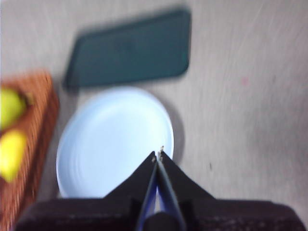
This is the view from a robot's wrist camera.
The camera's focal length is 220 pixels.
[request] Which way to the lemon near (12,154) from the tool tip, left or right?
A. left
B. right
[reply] A
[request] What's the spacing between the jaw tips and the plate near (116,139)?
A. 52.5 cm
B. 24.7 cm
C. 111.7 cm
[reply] B
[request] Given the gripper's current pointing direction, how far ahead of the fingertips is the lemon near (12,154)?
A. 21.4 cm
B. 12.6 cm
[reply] A
